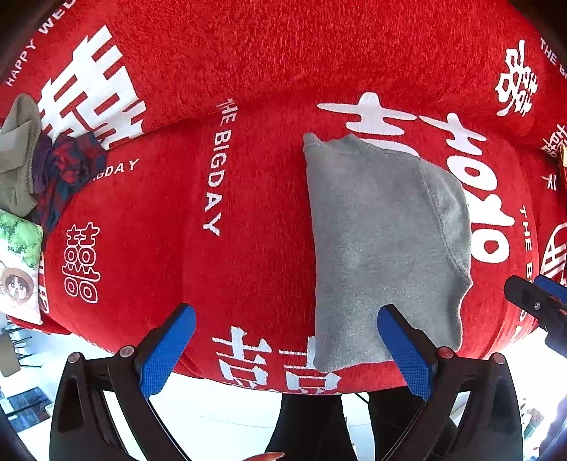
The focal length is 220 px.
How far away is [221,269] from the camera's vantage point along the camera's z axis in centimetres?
31.8

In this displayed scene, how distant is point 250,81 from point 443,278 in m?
0.404

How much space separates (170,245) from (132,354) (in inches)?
12.32

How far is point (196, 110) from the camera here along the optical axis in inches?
13.06

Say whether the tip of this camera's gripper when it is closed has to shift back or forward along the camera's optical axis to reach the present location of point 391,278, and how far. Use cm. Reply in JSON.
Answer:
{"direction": "forward", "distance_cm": 9.5}

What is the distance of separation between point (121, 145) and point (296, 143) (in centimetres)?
42.0

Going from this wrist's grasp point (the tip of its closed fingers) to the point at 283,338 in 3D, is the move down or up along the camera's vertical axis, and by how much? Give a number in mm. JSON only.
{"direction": "down", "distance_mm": 106}

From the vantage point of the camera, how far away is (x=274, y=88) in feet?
1.022

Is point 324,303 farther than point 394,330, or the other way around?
point 324,303

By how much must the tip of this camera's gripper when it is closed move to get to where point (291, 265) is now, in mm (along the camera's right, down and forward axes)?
(12, 2, 166)

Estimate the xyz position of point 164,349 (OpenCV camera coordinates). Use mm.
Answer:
(-52, 49, 77)

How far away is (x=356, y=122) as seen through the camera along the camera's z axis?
12.73 inches

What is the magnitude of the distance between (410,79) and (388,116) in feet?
0.292

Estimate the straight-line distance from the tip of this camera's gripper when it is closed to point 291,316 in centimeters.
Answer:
17.2

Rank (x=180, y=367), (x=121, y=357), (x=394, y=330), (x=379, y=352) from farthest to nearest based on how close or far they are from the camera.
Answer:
(x=180, y=367) → (x=379, y=352) → (x=394, y=330) → (x=121, y=357)

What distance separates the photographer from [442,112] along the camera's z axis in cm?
30.2

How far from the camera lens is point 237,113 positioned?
37.3 centimetres

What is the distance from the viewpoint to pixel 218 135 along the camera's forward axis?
0.372 meters

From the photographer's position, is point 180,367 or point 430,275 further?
point 180,367

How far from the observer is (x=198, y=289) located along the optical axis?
32.5cm

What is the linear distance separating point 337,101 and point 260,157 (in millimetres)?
183

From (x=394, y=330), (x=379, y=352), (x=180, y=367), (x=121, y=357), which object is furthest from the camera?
(x=180, y=367)

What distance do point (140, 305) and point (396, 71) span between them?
0.593 m

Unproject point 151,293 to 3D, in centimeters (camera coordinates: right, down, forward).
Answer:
(-23.1, 9.7, 32.7)

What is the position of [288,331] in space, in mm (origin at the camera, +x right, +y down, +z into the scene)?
(8, 128, 285)

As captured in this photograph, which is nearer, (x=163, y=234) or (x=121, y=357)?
(x=121, y=357)

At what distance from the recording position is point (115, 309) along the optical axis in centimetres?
32.1
